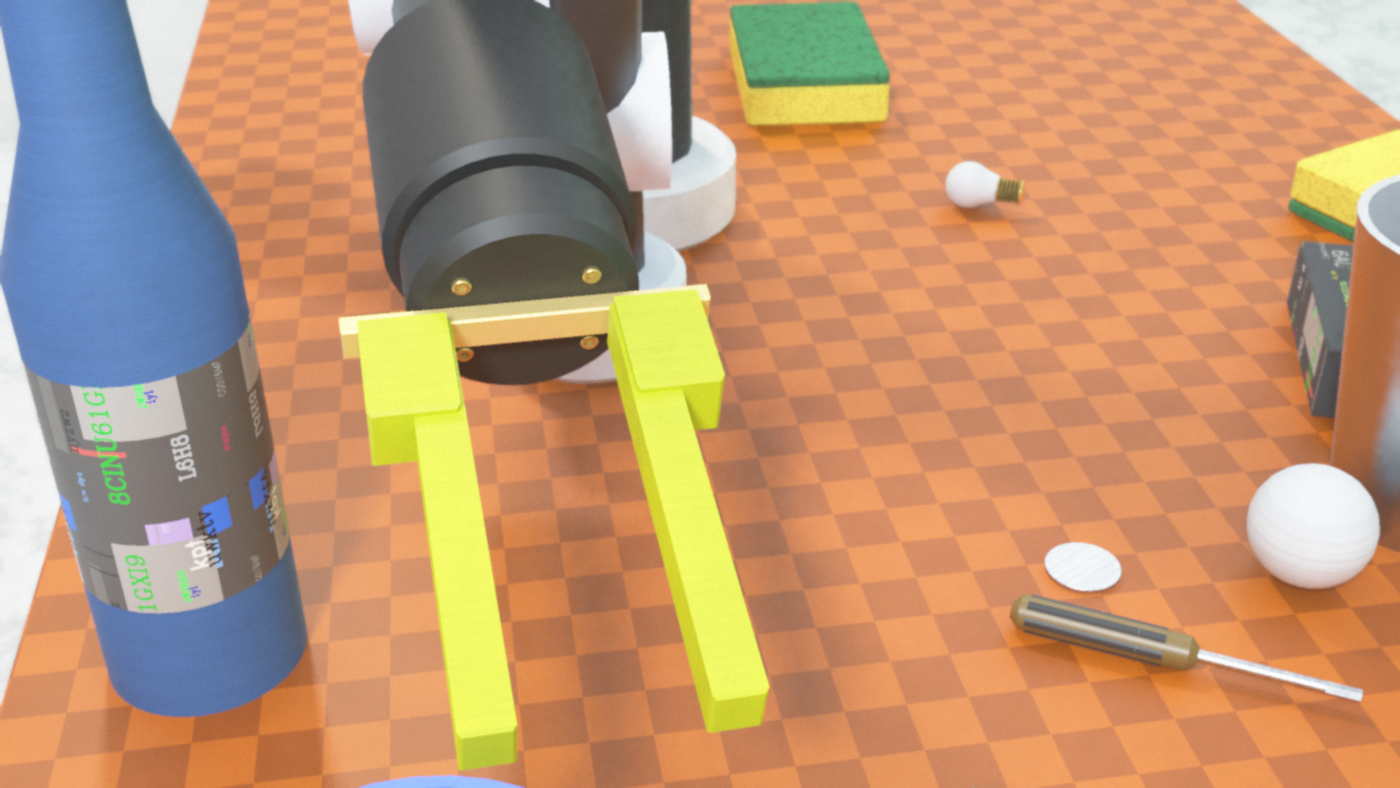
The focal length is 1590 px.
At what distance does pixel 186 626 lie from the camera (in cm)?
45.0

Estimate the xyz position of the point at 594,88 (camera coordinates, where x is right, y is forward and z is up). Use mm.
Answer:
(-31, 462, 89)

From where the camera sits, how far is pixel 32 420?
2.254m

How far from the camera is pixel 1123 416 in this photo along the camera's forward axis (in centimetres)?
60.0

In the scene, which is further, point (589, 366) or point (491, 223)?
point (589, 366)

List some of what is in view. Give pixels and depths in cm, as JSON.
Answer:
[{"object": "bulb", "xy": [981, 186], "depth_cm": 73.7}, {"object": "coin", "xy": [1082, 568], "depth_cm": 52.1}]

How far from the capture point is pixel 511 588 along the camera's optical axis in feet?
1.694

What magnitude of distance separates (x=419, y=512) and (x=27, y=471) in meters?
1.794

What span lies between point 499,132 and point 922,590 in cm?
20.7

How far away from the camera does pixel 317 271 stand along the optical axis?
2.296 feet

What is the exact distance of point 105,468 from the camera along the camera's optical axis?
419 mm

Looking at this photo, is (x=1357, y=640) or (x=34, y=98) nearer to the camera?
(x=34, y=98)

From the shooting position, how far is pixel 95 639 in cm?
49.7

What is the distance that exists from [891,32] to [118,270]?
25.29 inches

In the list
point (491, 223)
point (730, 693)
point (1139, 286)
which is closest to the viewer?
point (730, 693)

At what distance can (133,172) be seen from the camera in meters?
0.391

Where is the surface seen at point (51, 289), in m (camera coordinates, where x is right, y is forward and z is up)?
(-0.160, 0.393, 0.026)

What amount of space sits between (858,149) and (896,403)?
0.237 m
